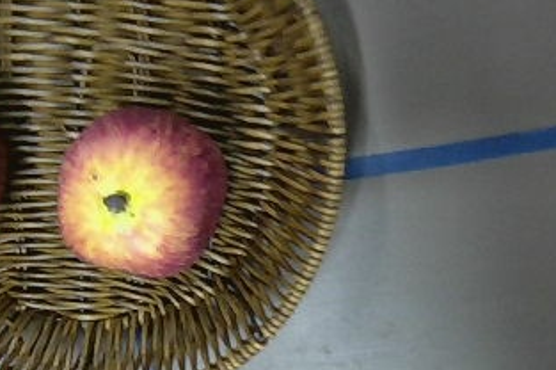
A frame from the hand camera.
(1) Would a ruler show the apple located at [141, 173] as wider than 12 centimetres?
Solution: nope
